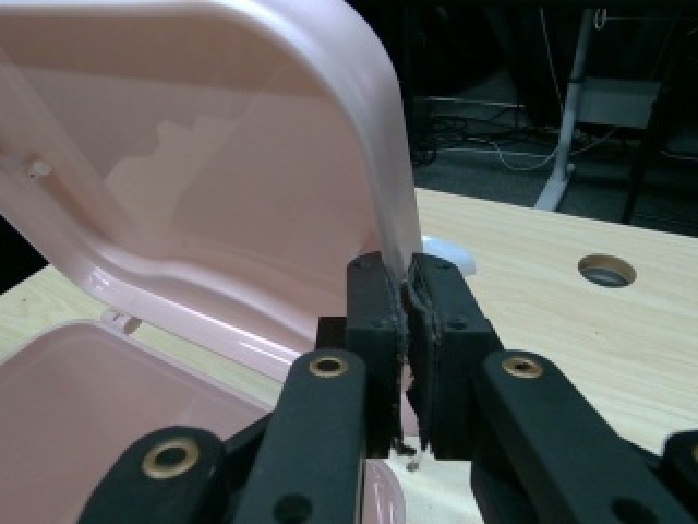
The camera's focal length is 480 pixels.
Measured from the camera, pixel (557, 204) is 158.9 centimeters away.
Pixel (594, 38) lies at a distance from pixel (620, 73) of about 19.3 centimeters.
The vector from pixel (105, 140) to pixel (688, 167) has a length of 122.9 centimeters.
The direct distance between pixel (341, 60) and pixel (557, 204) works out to 167.3 centimeters.
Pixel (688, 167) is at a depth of 104.9 centimeters.
